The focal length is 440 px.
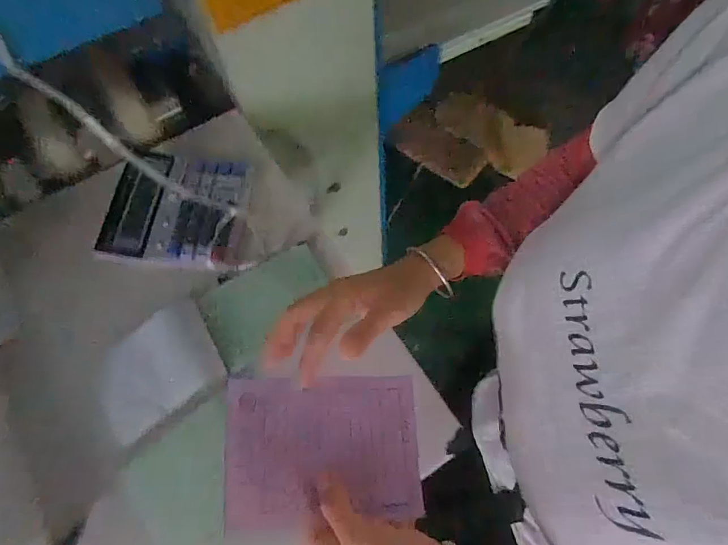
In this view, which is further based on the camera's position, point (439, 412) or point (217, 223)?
point (217, 223)

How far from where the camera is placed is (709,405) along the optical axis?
193 millimetres

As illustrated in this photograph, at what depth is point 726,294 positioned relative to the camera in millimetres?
191

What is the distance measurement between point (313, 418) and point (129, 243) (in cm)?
34.4

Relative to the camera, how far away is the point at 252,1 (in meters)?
0.556

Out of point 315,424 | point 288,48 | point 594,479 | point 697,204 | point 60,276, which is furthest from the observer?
point 288,48

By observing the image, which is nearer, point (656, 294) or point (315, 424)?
point (656, 294)

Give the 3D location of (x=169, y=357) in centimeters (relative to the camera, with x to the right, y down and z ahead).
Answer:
(-21.8, 9.5, 49.7)

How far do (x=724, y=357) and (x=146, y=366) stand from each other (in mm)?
503

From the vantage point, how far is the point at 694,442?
19.6cm

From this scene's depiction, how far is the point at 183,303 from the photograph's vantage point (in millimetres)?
518

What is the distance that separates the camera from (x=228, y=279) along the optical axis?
52.9 centimetres

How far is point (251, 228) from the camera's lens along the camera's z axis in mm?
545

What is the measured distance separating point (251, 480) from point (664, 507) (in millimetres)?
246

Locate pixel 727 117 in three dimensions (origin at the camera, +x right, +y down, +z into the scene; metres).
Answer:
(0.171, -0.073, 0.208)

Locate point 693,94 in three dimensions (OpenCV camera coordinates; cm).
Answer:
(17.0, -9.2, 22.8)

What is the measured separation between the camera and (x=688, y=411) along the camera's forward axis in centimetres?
20.1

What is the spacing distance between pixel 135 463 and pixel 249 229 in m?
0.280

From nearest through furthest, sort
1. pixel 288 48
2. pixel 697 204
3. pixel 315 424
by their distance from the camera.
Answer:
pixel 697 204 → pixel 315 424 → pixel 288 48

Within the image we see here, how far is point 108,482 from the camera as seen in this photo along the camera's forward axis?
0.435 metres

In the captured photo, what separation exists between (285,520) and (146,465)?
0.724 ft

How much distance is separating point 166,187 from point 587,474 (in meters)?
0.530

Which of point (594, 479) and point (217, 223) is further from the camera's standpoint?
point (217, 223)
